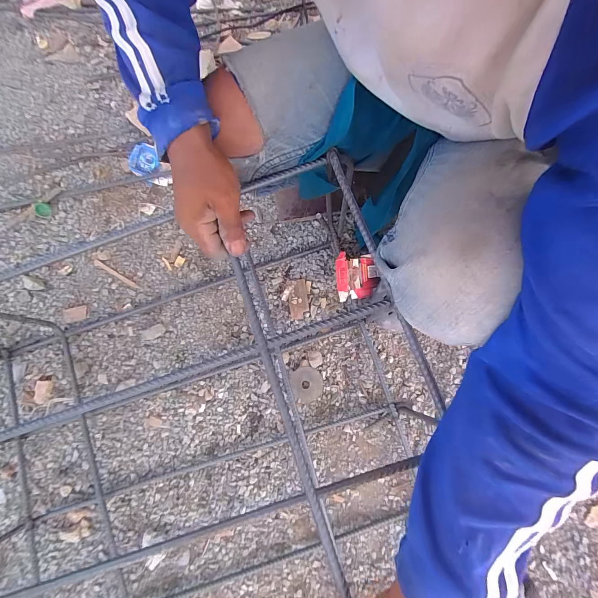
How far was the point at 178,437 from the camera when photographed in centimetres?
57.2

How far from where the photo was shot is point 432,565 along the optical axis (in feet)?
0.796

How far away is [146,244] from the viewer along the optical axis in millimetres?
652

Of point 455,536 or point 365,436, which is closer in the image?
point 455,536

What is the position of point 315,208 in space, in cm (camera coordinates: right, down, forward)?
(3.4, -18.4, 63.1)

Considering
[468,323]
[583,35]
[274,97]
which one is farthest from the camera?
[274,97]

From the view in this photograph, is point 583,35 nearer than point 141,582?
Yes

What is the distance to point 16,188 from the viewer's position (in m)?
0.683

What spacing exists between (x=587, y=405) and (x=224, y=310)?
0.544m

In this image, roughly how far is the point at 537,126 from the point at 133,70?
33.1 cm

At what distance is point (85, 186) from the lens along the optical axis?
68.2 centimetres

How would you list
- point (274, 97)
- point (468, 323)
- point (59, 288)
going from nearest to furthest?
point (468, 323)
point (274, 97)
point (59, 288)

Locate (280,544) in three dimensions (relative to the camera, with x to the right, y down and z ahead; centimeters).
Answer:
(-3.3, 43.1, 54.0)

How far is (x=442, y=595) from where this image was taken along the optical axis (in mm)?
232

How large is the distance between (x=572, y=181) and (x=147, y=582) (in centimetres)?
76.1

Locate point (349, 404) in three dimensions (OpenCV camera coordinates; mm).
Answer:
(96, 200, 586)

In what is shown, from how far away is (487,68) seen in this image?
0.166 metres

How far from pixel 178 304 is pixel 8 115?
2.109ft

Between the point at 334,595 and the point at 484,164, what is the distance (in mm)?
678

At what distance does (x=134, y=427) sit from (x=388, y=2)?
67.6 centimetres

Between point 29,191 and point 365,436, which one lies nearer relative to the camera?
point 365,436

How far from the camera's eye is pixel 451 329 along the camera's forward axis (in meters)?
0.238

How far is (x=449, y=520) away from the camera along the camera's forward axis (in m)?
0.249
